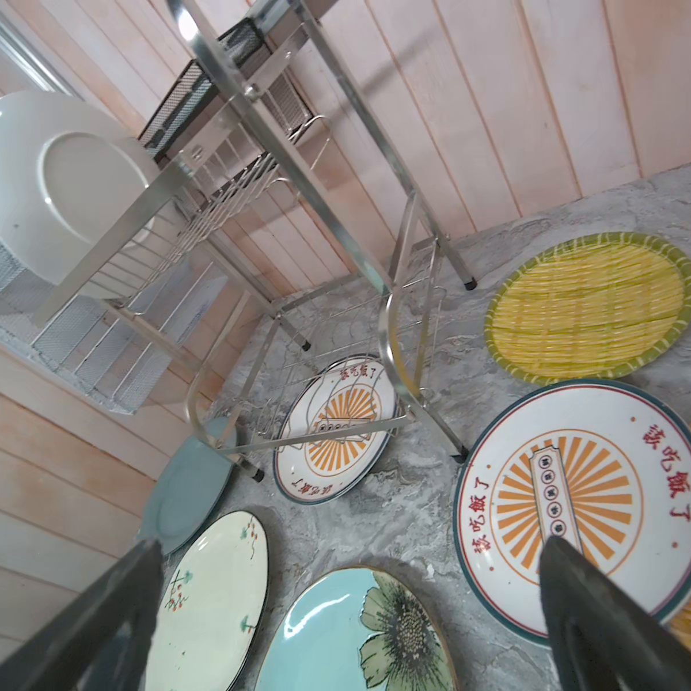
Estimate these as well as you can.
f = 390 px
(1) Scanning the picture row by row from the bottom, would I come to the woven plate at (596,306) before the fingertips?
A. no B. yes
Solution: A
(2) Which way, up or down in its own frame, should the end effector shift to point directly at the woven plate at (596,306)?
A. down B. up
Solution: A
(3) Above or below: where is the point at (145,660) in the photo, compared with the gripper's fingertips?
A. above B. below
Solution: B
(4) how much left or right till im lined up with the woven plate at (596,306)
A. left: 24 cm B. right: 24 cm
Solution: B
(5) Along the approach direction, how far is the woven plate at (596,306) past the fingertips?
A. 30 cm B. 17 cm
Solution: A
